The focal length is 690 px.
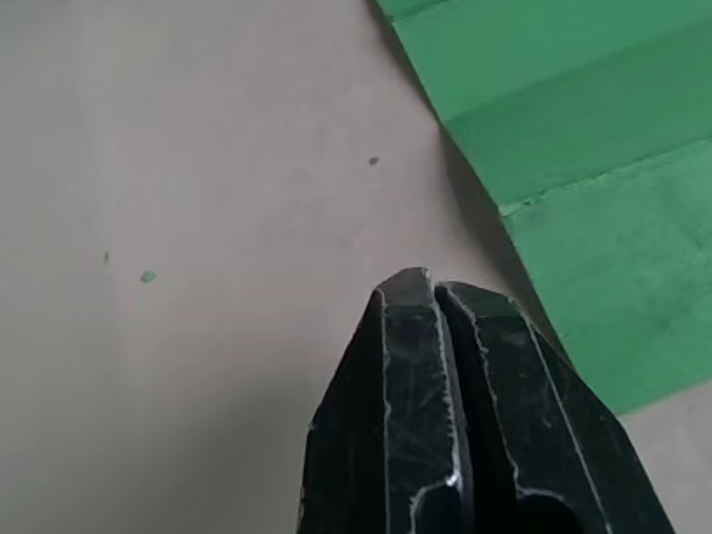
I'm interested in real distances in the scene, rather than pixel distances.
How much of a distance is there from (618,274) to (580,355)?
17 mm

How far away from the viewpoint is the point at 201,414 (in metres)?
0.132

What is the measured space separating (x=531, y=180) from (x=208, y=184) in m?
0.072

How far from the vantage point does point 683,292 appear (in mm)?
119

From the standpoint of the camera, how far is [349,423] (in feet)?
0.220

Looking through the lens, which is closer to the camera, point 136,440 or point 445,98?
point 136,440

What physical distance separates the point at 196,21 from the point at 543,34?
0.303 ft

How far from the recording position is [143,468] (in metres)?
0.130

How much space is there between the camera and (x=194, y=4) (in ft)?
0.607

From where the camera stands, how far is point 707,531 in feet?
0.351

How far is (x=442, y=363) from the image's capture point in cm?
7.0

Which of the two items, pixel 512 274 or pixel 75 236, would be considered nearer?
pixel 512 274

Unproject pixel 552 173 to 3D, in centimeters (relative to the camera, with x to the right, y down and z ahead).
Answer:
(4.0, -1.9, 13.5)

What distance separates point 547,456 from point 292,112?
11.8 cm

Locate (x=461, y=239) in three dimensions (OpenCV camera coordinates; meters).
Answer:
(0.021, -0.006, 0.136)

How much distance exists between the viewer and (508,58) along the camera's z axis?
0.501ft

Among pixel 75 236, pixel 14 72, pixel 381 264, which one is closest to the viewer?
pixel 381 264

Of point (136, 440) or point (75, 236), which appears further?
point (75, 236)

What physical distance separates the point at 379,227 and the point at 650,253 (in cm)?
5.3

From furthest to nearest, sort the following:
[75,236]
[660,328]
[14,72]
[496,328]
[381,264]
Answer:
[14,72] → [75,236] → [381,264] → [660,328] → [496,328]

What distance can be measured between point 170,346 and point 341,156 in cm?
5.4

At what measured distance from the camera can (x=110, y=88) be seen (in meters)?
0.179

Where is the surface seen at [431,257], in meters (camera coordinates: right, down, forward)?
(0.015, -0.002, 0.136)
